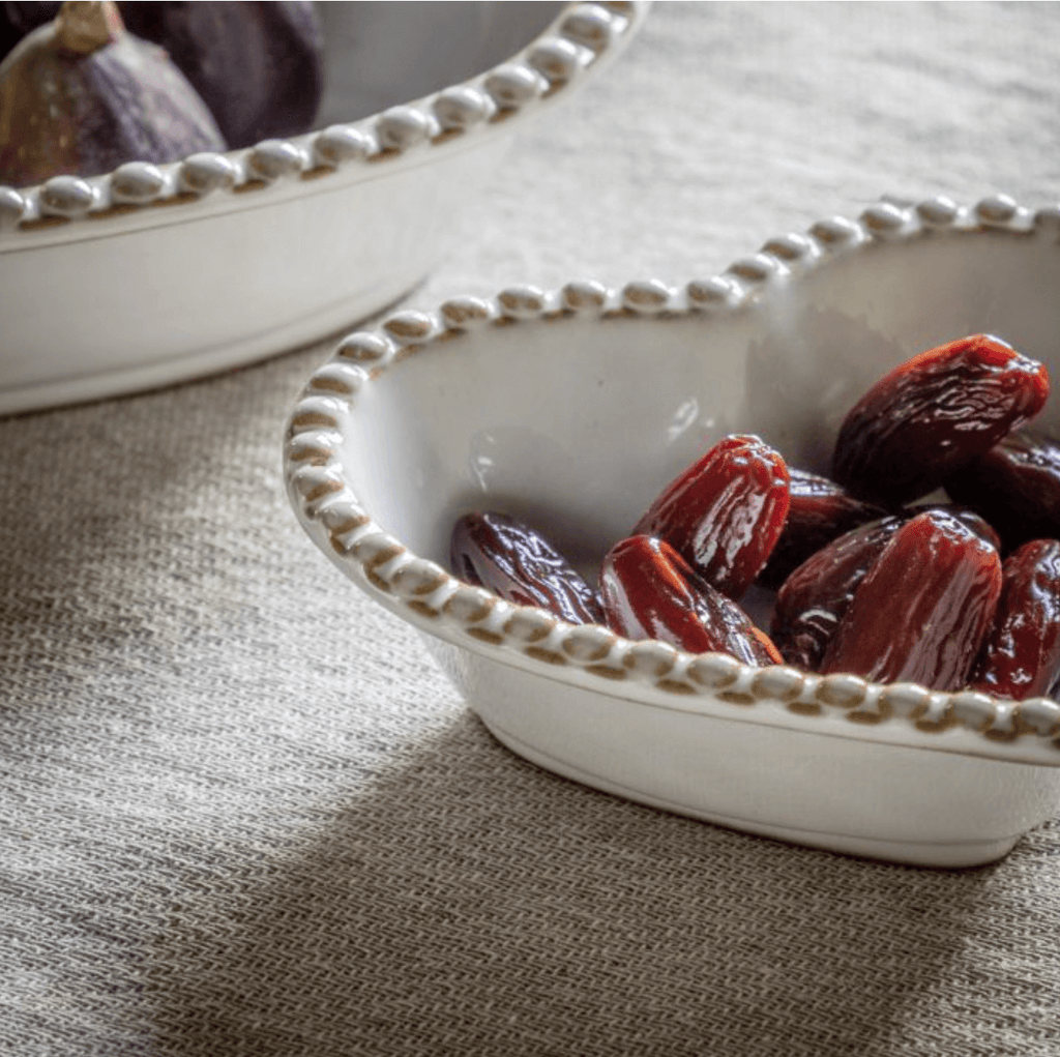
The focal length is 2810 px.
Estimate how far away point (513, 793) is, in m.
0.480
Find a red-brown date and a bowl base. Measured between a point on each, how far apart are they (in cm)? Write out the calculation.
Red-brown date: at (936, 416), depth: about 49.4 cm
Bowl base: at (781, 834), depth: about 46.2 cm
Difference across the image: about 7.6 cm
Depth difference = 49.4 - 46.2 = 3.2 cm
Distance = sqrt(difference across the image^2 + depth difference^2) = sqrt(7.6^2 + 3.2^2) = 8.2 cm
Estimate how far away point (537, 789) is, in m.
0.481
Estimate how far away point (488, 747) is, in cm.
49.0
